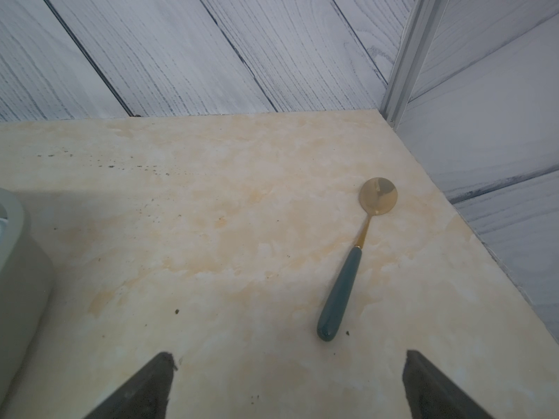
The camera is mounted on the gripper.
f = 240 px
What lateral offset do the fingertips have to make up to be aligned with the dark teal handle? right: 3.6cm
